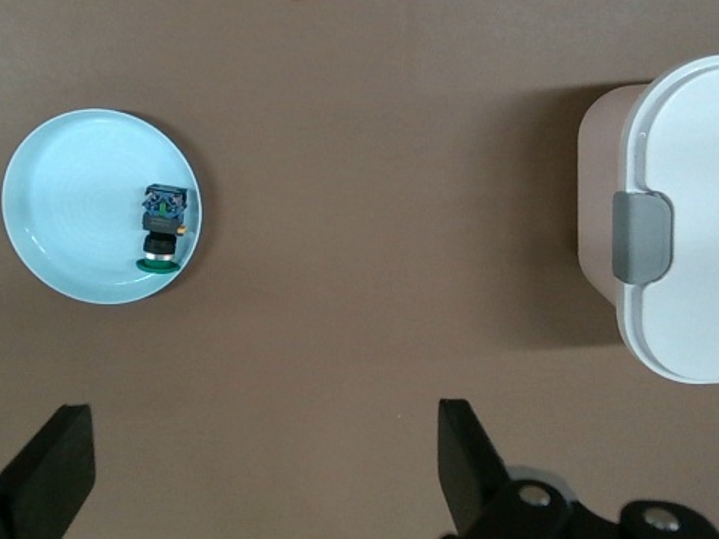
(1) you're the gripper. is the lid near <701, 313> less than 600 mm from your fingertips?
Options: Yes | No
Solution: Yes
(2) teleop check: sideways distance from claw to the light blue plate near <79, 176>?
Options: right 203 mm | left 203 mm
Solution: left 203 mm
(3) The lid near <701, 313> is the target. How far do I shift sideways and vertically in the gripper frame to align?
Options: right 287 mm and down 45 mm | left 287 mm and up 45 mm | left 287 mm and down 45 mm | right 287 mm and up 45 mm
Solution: right 287 mm and down 45 mm
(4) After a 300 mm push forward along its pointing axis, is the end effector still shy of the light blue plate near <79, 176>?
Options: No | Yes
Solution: Yes
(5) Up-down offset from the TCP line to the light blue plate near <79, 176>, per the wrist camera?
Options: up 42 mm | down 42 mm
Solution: up 42 mm
